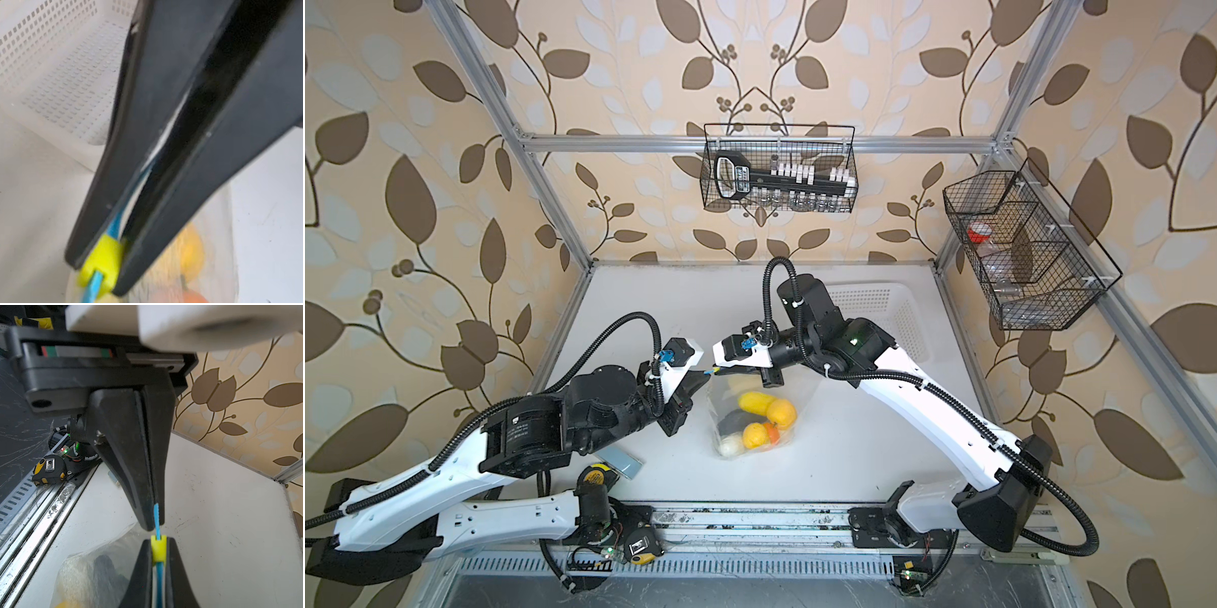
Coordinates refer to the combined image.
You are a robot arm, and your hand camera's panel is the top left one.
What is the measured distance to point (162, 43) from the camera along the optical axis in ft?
0.264

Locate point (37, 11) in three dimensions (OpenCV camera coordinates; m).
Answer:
(-0.178, -0.205, 0.543)

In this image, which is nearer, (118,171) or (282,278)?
(118,171)

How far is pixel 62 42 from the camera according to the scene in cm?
61.1

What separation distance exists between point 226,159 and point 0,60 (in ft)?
1.645

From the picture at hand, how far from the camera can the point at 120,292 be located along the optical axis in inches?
3.63

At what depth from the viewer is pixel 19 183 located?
0.478m

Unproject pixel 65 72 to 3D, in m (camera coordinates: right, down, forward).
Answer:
(-0.144, -0.124, 0.591)

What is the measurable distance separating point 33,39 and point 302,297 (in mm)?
476

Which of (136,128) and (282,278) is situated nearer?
(136,128)

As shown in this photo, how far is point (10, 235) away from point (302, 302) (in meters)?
0.334

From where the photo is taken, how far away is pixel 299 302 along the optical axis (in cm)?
44.0

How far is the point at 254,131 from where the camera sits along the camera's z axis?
0.282 feet

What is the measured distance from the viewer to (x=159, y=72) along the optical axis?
82 mm

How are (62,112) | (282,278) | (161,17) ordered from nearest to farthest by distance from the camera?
(161,17) < (282,278) < (62,112)

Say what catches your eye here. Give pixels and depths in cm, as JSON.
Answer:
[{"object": "white perforated basket", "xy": [49, 56], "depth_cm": 59.2}]

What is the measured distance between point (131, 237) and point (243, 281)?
1.255 ft

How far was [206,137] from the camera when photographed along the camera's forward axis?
86mm
